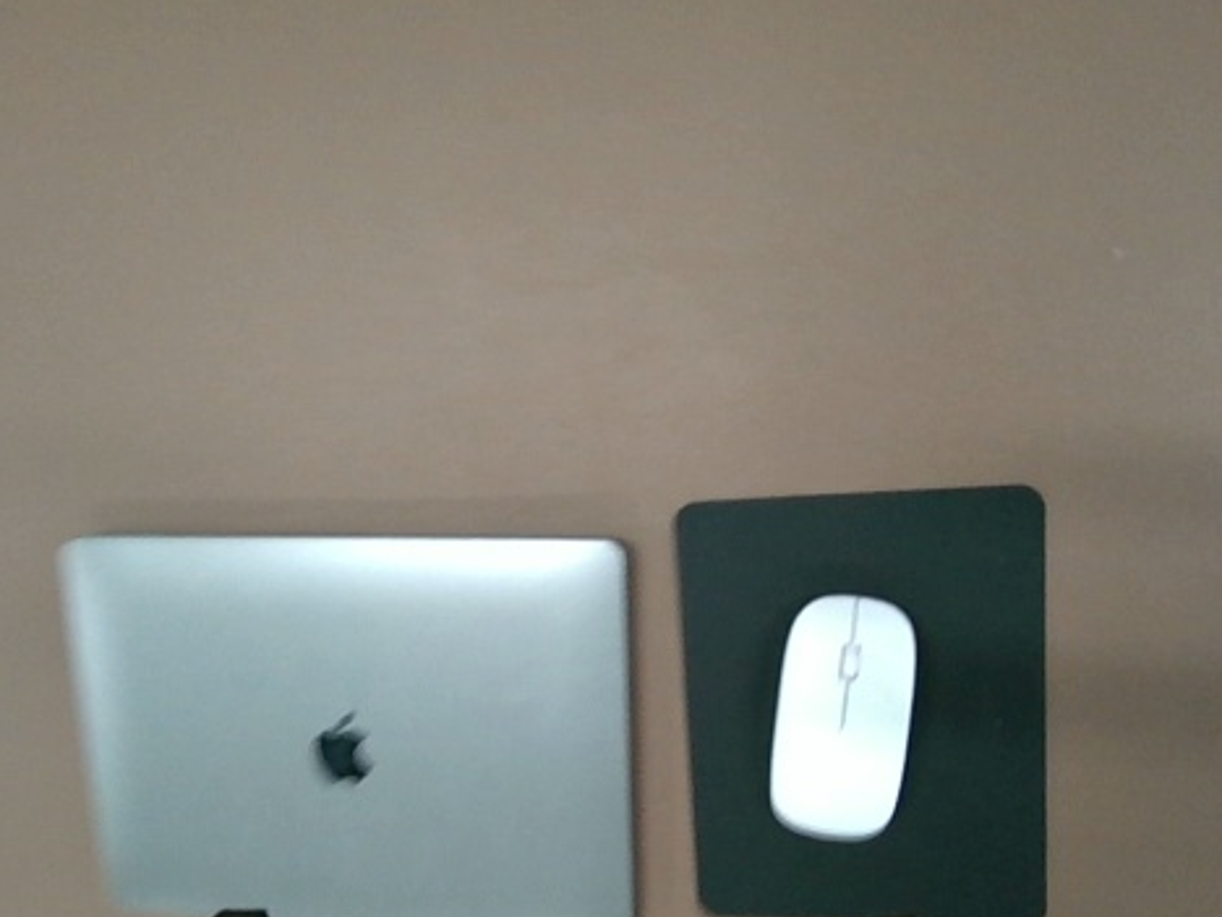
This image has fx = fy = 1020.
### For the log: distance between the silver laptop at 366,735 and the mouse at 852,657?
0.245 meters

